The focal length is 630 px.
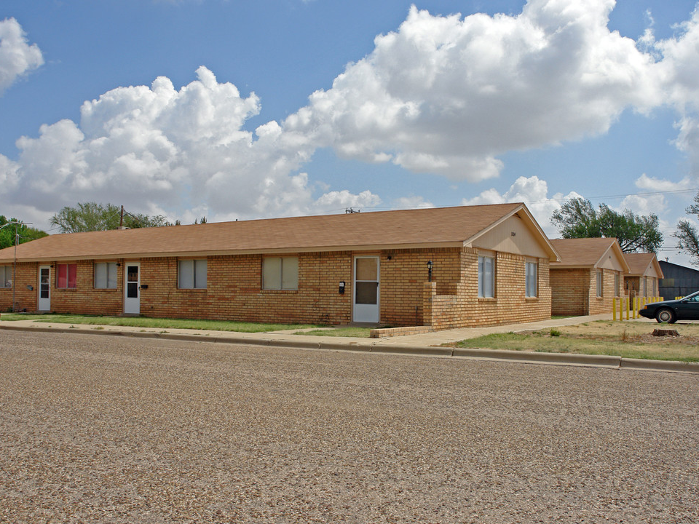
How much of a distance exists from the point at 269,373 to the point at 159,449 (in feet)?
14.4

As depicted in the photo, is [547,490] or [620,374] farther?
[620,374]

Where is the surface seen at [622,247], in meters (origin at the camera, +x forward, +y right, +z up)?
(73.75, 32.27, 1.67)

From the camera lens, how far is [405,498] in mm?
4159

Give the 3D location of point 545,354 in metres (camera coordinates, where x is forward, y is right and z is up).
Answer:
(11.70, 3.66, -1.72)

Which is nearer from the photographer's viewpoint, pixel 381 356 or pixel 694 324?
pixel 381 356

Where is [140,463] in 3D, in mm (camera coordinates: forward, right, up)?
(4890, -1602, -1548)

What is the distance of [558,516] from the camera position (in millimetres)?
3854

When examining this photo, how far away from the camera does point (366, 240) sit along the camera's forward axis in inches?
761

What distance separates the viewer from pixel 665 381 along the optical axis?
9.16 m

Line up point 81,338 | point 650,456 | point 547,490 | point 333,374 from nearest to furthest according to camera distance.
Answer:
point 547,490
point 650,456
point 333,374
point 81,338

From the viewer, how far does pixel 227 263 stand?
22378mm

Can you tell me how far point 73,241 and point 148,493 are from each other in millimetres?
29379

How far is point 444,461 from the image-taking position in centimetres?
498

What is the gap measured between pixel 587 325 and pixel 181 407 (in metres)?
16.9

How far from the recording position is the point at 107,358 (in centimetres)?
1156

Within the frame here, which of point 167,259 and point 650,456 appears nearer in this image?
point 650,456

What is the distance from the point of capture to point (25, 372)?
955 cm

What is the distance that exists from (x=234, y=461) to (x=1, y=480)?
160 centimetres

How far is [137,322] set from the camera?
20.6m

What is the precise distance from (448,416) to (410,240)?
39.4 feet

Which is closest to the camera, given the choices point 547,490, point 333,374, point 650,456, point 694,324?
point 547,490

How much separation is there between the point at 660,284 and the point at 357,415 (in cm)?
6574
